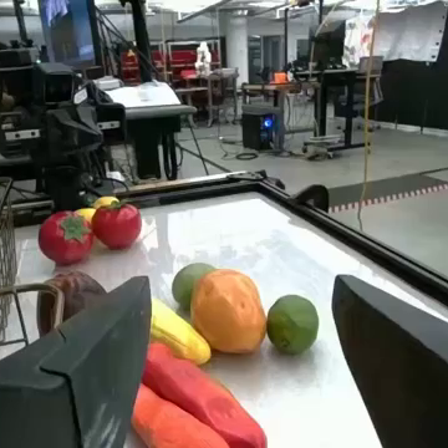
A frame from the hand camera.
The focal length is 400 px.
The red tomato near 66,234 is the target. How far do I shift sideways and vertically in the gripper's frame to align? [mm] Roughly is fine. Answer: 189 mm to the left; 134 mm down.
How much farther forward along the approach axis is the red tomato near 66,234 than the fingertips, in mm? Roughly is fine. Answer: 381 mm.
